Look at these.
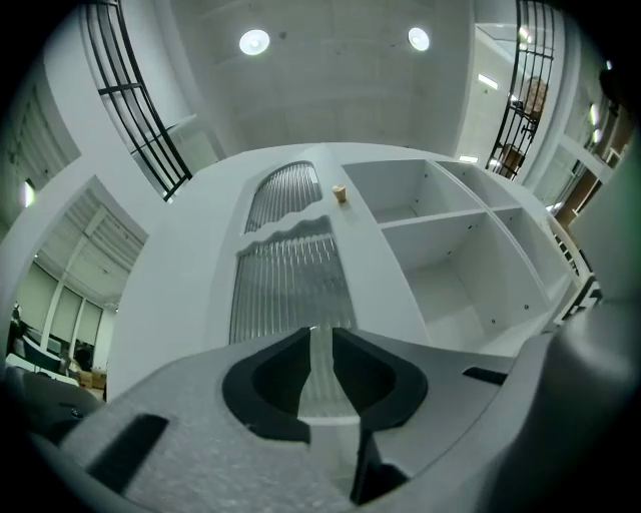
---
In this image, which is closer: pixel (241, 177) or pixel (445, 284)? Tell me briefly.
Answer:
pixel (445, 284)
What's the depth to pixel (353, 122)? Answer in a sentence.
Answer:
That's 310.6 cm.
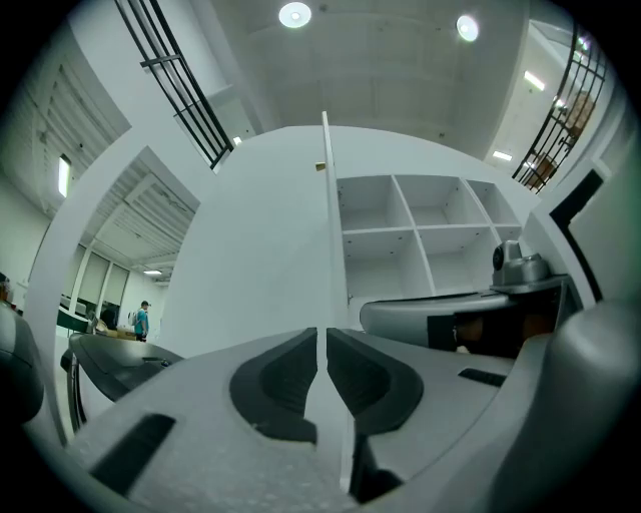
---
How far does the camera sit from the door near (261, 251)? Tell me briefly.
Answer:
Somewhere near 83.4 cm.
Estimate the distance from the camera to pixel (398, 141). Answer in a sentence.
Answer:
That's 121.4 cm.
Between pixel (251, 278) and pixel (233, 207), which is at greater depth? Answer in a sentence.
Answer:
The farther one is pixel (233, 207).
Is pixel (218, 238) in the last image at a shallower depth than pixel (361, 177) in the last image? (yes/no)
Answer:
no
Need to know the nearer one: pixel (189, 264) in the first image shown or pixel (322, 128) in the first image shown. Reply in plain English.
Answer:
Pixel (189, 264) in the first image shown, by the look of it.
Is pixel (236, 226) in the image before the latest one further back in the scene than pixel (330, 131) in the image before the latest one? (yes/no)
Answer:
no
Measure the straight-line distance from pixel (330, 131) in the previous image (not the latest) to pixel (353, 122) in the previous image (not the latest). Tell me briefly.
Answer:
64.4 cm or so.
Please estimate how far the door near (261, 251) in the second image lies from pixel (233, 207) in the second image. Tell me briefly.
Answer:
approx 54.9 cm
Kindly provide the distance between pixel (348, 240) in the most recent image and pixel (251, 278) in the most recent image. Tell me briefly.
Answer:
Estimated: 54.6 cm.
